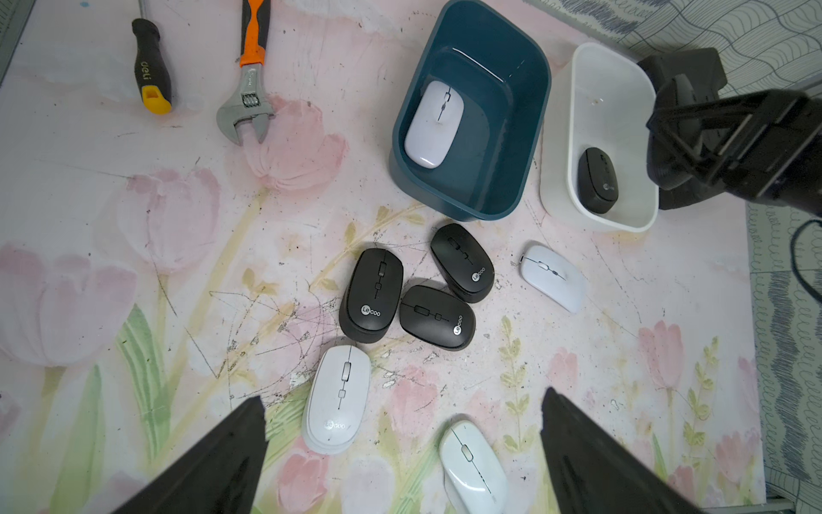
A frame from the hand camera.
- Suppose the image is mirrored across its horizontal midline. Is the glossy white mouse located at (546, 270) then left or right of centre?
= right
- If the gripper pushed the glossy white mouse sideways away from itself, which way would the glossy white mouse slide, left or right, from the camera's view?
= right
